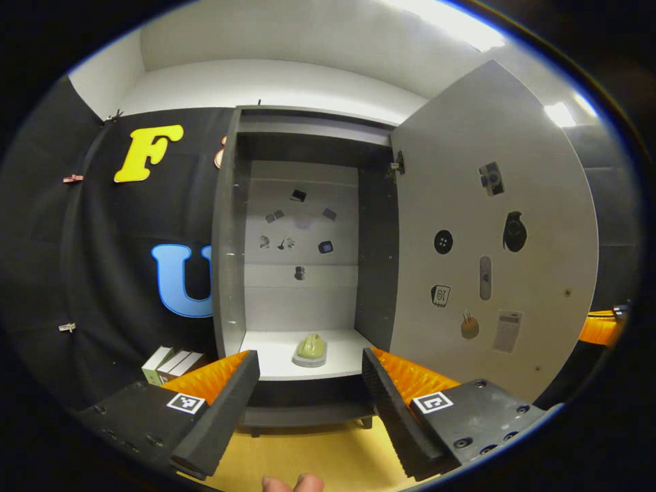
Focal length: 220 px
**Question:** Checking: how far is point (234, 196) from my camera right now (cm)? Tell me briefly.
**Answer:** Measured from the camera, point (234, 196) is 43.4 centimetres away.

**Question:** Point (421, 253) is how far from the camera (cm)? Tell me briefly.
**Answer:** Point (421, 253) sits 38.2 centimetres from the camera.

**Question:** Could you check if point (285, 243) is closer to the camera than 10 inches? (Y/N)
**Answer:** N

